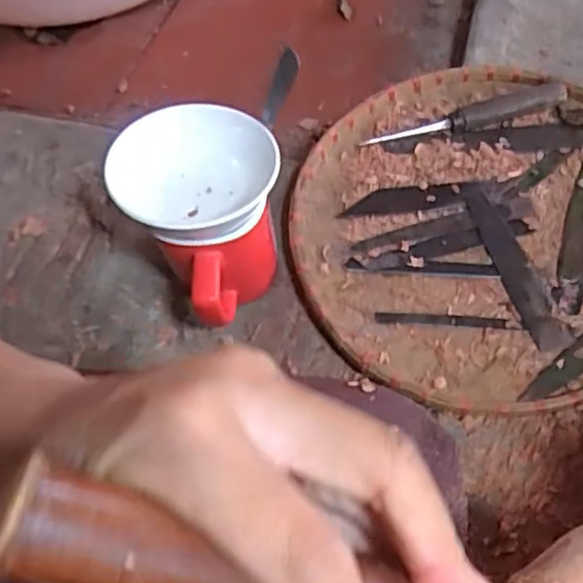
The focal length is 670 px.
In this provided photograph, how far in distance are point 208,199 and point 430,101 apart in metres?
0.221

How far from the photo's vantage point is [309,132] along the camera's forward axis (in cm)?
62.2

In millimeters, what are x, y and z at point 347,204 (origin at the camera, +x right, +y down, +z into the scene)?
(44, -68, 517)

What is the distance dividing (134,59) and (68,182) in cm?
21.8

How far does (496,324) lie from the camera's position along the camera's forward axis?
17.60 inches

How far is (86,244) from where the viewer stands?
53.7 centimetres

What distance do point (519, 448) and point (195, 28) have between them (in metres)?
0.558

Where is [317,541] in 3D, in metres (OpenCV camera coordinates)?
(0.006, 0.051, 0.140)

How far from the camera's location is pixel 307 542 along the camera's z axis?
0.456 ft

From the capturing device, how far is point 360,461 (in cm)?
16.3

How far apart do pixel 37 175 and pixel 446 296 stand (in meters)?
0.347

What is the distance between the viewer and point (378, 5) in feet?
2.302

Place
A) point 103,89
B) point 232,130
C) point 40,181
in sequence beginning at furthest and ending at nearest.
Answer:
point 103,89 → point 40,181 → point 232,130

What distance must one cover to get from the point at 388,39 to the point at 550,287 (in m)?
0.340

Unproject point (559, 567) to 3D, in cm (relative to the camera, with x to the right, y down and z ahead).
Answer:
(9.0, 9.3, 22.1)

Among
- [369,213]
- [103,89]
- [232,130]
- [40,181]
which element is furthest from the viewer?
[103,89]

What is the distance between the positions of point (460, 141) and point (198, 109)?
21.5 centimetres

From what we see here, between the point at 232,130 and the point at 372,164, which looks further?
the point at 372,164

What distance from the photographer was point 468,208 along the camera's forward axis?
1.632 ft

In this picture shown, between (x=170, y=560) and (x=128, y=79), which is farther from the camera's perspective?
(x=128, y=79)

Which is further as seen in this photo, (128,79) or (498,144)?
(128,79)

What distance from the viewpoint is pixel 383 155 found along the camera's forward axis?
53.0cm

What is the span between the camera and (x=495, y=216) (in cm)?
48.9
